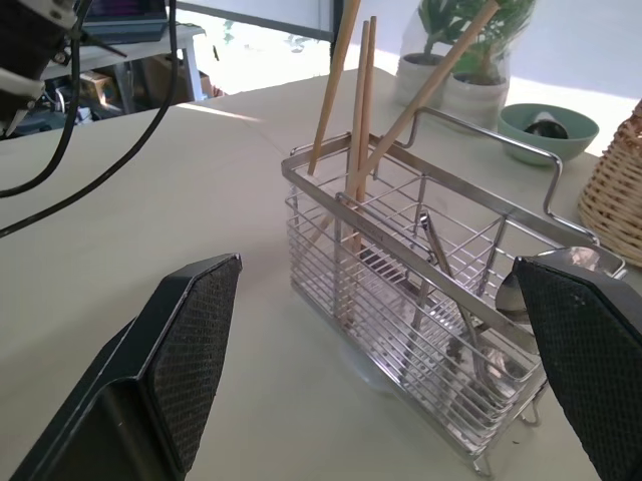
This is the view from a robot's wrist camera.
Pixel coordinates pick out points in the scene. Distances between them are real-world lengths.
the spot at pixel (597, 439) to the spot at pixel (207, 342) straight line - 7.3cm.
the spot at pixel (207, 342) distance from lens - 7.9cm.
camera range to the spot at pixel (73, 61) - 27.6cm.
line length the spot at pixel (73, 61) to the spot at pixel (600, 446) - 34.3cm.
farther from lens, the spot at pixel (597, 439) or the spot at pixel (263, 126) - The spot at pixel (263, 126).
